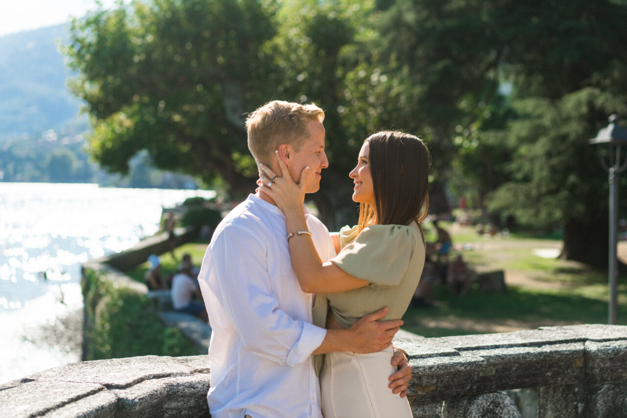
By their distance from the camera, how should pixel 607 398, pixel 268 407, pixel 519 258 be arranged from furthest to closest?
pixel 519 258
pixel 607 398
pixel 268 407

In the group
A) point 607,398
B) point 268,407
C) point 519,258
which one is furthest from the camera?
point 519,258

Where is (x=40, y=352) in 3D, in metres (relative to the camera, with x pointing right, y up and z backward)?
(-7.58, -3.98, -16.09)

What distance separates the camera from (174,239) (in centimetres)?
2652

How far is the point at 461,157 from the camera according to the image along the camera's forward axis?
25.7 metres

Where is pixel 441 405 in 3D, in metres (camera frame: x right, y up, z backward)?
(0.59, -0.92, -2.70)

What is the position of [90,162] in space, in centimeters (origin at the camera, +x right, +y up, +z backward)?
(-859, 178, -2234)

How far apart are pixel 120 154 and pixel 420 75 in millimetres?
10632

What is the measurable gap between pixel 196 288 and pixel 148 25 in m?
7.43

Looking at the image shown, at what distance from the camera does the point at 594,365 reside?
112 inches

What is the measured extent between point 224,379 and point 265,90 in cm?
1460

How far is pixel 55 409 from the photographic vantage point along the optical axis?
1835 mm

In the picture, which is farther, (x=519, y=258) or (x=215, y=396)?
(x=519, y=258)

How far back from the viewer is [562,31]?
1480 centimetres

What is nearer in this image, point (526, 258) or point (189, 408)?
point (189, 408)

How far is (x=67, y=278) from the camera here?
27047 mm

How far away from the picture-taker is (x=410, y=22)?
54.5 ft

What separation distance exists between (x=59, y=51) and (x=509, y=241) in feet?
68.7

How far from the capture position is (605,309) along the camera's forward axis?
13.3m

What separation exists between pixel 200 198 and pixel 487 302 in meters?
41.1

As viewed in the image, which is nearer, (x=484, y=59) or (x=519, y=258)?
(x=484, y=59)

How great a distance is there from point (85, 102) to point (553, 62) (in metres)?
13.9

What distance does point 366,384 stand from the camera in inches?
85.6
